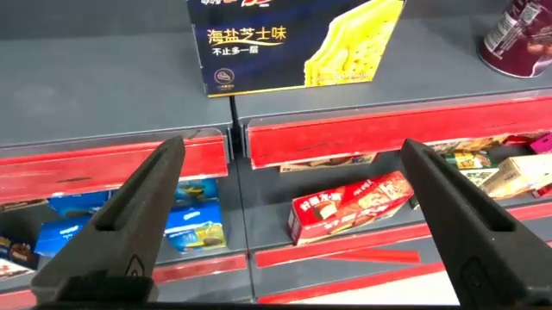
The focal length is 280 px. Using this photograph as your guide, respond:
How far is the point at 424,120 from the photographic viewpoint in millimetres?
252

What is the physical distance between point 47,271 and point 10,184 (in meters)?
0.212

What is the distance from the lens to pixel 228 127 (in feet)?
0.748

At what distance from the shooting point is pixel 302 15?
0.635 ft

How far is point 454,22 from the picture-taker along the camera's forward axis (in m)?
0.321

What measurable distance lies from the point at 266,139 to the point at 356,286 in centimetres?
77.1

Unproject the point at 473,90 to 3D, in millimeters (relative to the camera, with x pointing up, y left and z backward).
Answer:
(61, -185, -259)

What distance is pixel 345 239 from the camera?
58.3 cm

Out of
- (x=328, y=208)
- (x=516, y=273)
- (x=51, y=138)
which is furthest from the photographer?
(x=328, y=208)

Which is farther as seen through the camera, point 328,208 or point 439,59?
point 328,208

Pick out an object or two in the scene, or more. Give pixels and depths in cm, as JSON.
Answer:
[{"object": "dark box", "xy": [293, 43], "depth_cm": 21.0}]

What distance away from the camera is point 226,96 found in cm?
24.3

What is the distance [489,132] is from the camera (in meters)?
0.271

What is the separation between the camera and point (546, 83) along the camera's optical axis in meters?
0.266

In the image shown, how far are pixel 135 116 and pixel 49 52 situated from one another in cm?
12.9

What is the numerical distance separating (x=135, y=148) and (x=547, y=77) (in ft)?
1.266

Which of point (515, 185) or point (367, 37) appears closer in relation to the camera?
point (367, 37)

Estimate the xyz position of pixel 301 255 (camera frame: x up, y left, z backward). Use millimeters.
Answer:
(-205, -54, -576)
